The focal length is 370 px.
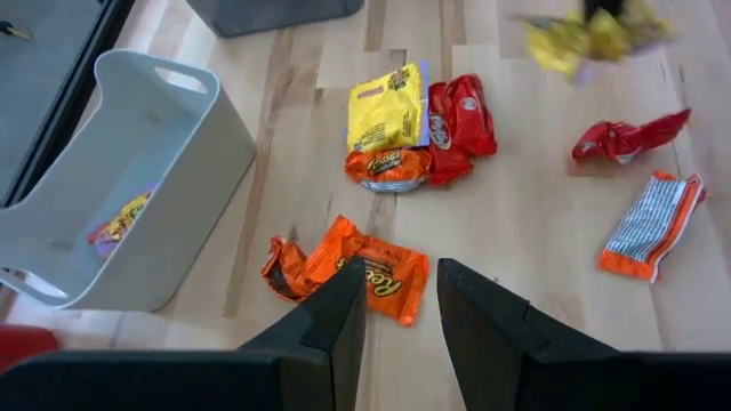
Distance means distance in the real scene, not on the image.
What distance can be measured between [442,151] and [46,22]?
9.032 feet

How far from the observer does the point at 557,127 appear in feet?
0.99

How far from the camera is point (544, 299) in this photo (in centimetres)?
25.4

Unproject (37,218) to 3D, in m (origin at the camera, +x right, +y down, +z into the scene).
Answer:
(-0.277, 0.008, 0.306)

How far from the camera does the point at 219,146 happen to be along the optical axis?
0.952 ft

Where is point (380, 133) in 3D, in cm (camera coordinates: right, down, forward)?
(1.0, -6.1, 29.9)

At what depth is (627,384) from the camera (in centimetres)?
3.8

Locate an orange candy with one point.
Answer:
(371,274)

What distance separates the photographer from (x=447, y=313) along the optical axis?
0.09m

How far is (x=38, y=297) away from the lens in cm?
23.3

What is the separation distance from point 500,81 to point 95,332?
40.8 cm

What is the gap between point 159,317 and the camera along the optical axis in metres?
0.30

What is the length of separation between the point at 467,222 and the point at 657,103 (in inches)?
7.21

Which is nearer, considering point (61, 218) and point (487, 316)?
point (487, 316)

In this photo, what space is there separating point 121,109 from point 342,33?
0.743 ft

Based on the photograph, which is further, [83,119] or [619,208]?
[83,119]

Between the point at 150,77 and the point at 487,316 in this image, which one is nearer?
the point at 487,316

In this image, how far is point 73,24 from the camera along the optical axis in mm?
2004
